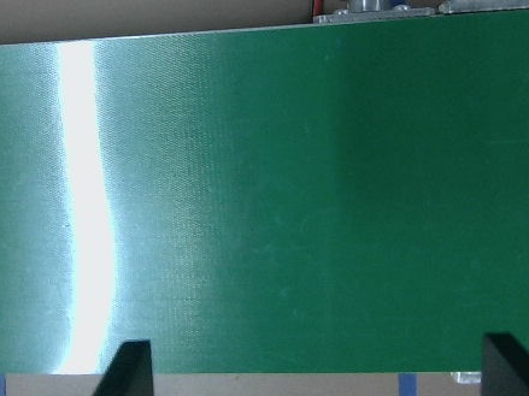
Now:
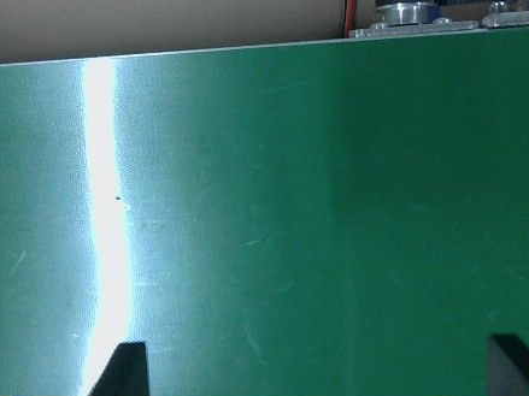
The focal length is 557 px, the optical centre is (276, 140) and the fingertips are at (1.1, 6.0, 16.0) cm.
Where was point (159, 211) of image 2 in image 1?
[143, 195]
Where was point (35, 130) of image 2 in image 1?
[12, 113]
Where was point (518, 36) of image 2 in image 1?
[472, 22]
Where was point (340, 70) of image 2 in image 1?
[312, 54]
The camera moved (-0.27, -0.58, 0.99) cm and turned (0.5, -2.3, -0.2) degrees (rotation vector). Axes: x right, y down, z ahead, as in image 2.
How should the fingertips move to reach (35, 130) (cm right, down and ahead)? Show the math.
Match in image 1: (12, 113)
Lens distortion: small
Without the rotation = (12, 113) rotated by (-0.5, 2.3, 0.2) degrees = (39, 117)
Shift in y = 117 - 130 = -13 px
Pixels from centre = 117 - 140 = -23 px
Depth = (focal length * move down - pixels from centre * move ahead) / shift = (557 * (-0.58) - (-23) * 0.99) / (-13) = (-323.06 - (-22.77)) / (-13) = -300.29 / (-13) = 23.1 cm
Right of the camera = (x - centre x) * depth / focal length = (35 - 276) * 23.1 / 557 = -10.0 cm
Down from the camera = (y - centre y) * depth / focal length = (130 - 140) * 23.1 / 557 = -0.4 cm
Offset = (right, down, depth) - fingertips = (-10.0, -0.4, 23.1) - (1.1, 6.0, 16.0) = (-11.1, -6.4, 7.1) cm
Would the fingertips close on that exact spot? no
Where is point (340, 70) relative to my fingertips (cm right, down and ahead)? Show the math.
Match in image 1: (312, 54)
Lens distortion: small
Without the rotation = (312, 54) rotated by (-0.5, 2.3, 0.2) degrees = (335, 59)
Shift in y = 59 - 70 = -11 px
Pixels from centre = 59 - 140 = -81 px
Depth = (focal length * move down - pixels from centre * move ahead) / shift = (557 * (-0.58) - (-81) * 0.99) / (-11) = (-323.06 - (-80.19)) / (-11) = -242.87 / (-11) = 22.1 cm
Right of the camera = (x - centre x) * depth / focal length = (340 - 276) * 22.1 / 557 = 2.5 cm
Down from the camera = (y - centre y) * depth / focal length = (70 - 140) * 22.1 / 557 = -2.8 cm
Offset = (right, down, depth) - fingertips = (2.5, -2.8, 22.1) - (1.1, 6.0, 16.0) = (1.4, -8.8, 6.1) cm
Would the fingertips close on that exact spot? no
